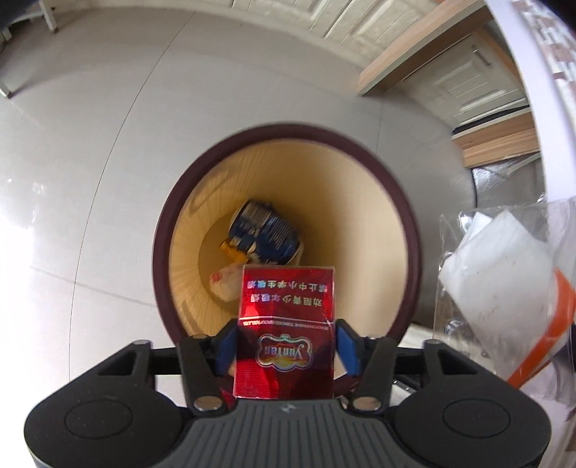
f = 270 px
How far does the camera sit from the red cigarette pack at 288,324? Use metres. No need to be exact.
0.13 metres
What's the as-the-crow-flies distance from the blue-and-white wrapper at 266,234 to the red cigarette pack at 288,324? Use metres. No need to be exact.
0.27 metres
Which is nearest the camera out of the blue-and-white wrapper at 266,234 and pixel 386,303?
pixel 386,303
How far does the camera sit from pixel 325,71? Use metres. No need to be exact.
0.76 metres
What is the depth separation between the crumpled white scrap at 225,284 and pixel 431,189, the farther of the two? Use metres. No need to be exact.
0.52 metres
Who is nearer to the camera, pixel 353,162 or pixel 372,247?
pixel 353,162
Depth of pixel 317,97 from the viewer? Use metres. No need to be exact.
0.75 metres
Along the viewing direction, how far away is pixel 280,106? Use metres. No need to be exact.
0.72 metres
